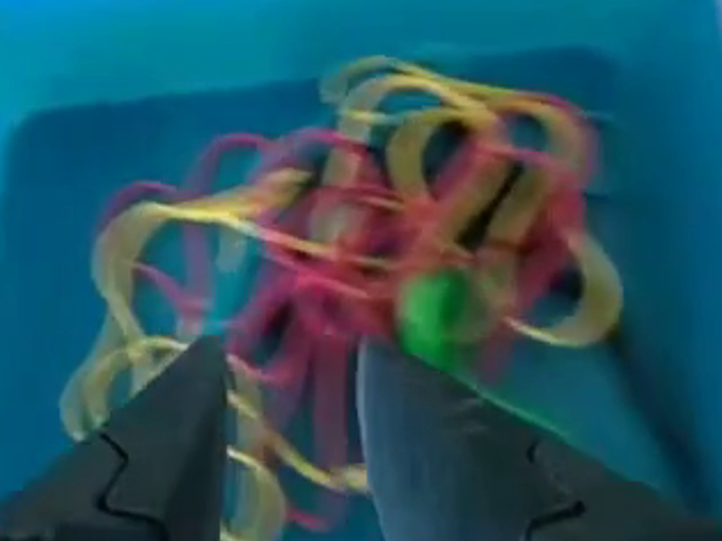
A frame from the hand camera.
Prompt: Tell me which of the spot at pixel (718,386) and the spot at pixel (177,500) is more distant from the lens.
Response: the spot at pixel (718,386)

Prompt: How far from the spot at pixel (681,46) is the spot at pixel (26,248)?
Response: 8.9 inches

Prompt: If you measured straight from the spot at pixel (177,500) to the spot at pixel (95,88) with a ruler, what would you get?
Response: 9.5 inches

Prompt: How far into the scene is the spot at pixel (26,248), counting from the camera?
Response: 10.5 inches

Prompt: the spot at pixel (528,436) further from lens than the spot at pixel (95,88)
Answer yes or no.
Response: no

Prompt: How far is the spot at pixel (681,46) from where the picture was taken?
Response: 8.6 inches

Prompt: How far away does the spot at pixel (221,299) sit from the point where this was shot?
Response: 9.5 inches

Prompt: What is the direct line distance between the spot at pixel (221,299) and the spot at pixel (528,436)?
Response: 6.9 inches

